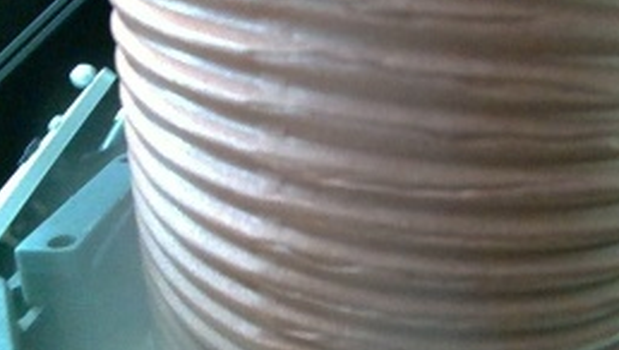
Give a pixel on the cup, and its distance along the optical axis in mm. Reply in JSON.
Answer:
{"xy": [418, 149], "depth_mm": 48}

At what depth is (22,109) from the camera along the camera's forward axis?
45.55 inches

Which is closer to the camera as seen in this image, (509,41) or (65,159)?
(509,41)

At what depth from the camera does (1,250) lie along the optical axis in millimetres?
134

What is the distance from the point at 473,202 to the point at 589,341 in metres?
0.024

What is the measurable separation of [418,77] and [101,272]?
2.01 inches

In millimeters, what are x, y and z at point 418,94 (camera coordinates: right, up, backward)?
(10, 7, -46)

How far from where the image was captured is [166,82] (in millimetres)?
54

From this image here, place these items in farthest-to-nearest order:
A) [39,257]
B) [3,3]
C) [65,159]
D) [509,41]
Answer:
[3,3], [65,159], [39,257], [509,41]

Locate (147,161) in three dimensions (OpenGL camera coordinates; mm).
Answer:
(-19, 2, -63)

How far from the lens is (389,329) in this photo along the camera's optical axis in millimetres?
55

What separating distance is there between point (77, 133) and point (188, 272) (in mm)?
115

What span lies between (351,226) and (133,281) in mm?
43

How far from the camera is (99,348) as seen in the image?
0.244 ft

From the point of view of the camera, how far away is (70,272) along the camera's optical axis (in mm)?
67

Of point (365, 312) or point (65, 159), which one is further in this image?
point (65, 159)

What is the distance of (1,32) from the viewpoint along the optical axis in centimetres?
110.2

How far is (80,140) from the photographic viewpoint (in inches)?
6.28
